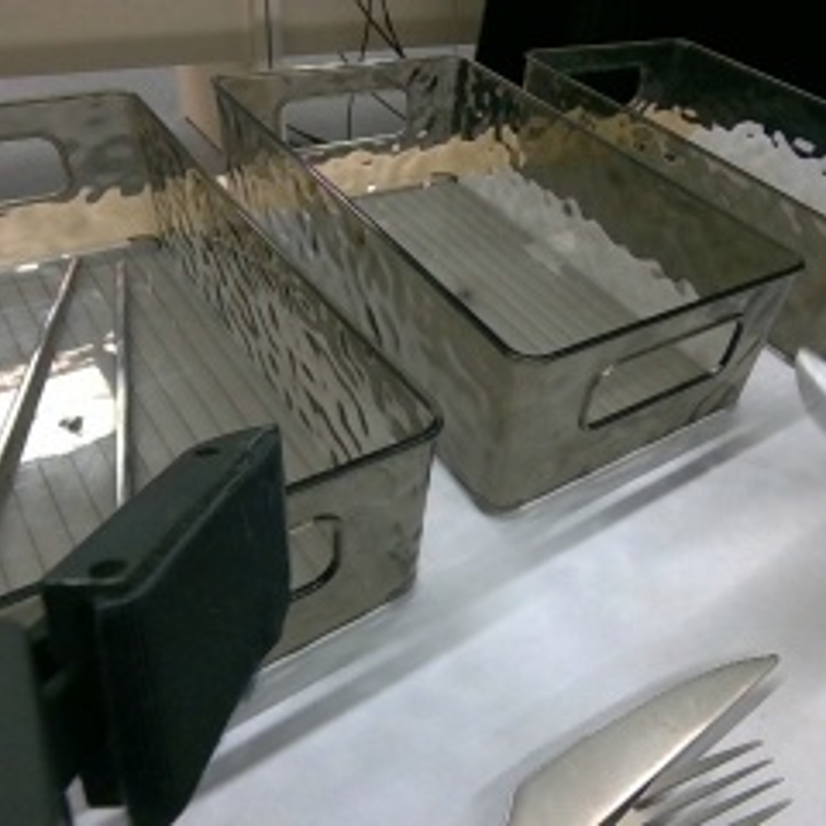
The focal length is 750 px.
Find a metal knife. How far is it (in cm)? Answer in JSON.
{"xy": [641, 758], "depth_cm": 21.5}
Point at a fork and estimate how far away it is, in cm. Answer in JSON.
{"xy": [717, 793], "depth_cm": 21.6}
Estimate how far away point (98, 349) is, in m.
0.318
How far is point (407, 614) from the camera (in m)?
0.247
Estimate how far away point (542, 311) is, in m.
0.388
